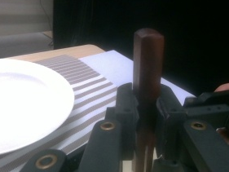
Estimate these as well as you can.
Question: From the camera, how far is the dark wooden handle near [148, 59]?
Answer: Around 8.2 centimetres

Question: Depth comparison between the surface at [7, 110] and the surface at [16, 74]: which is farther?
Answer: The surface at [16, 74]

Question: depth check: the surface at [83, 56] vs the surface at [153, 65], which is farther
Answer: The surface at [83, 56]

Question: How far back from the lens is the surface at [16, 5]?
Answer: Around 136.7 centimetres

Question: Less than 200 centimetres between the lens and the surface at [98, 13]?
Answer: Yep

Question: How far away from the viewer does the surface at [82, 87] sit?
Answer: Around 39.5 centimetres

